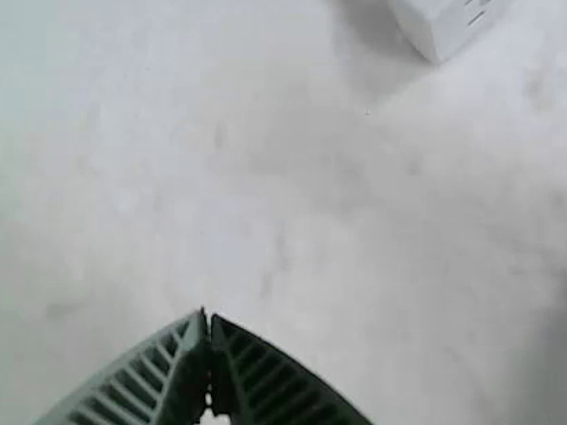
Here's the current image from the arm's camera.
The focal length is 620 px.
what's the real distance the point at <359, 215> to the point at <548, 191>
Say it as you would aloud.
Five centimetres.
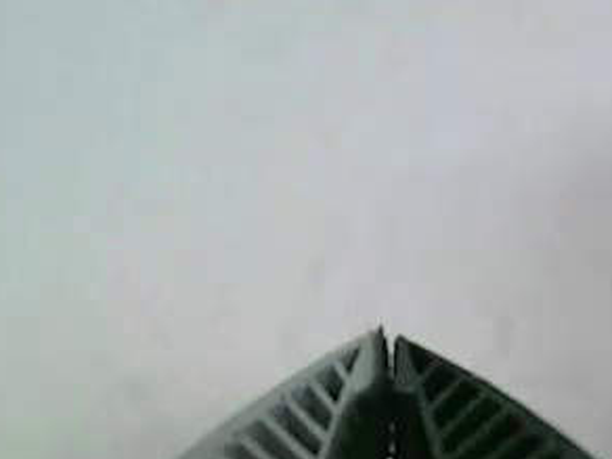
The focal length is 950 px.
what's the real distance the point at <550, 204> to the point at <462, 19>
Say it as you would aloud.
Seven centimetres.
